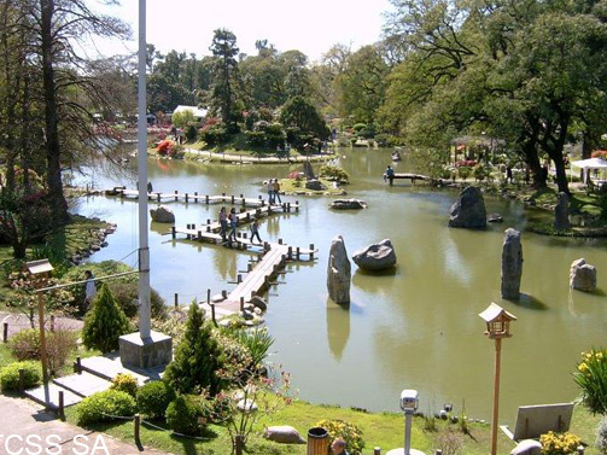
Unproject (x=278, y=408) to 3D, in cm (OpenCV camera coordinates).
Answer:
(-43, 305, 1207)

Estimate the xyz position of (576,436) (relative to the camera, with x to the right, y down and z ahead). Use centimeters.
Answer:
(426, 326, 1123)

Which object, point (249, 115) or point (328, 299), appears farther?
point (249, 115)

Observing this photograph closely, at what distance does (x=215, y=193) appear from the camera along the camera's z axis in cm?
4202

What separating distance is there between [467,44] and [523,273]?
20.5 meters

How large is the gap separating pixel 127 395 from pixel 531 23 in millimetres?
30327

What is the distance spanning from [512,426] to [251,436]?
480 cm

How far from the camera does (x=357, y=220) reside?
33.6m

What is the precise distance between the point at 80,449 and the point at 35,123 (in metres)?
17.6

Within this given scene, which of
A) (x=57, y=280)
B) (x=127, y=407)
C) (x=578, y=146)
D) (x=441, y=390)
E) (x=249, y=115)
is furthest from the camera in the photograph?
(x=249, y=115)

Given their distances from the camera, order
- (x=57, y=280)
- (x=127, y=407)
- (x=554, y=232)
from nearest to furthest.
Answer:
(x=127, y=407)
(x=57, y=280)
(x=554, y=232)

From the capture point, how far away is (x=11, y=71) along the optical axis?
24.6 meters

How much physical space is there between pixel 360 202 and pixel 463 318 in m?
17.9

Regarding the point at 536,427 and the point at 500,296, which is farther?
the point at 500,296

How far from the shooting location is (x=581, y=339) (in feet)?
59.0

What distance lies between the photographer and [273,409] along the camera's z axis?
10.9 meters

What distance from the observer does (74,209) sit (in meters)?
30.8

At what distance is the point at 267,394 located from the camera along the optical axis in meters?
13.6

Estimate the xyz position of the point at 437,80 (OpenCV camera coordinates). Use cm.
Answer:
(788, -866, 4215)

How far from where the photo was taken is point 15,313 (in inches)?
687

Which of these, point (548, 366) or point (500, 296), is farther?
point (500, 296)

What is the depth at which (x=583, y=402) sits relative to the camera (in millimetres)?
13460

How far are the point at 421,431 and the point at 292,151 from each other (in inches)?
2071
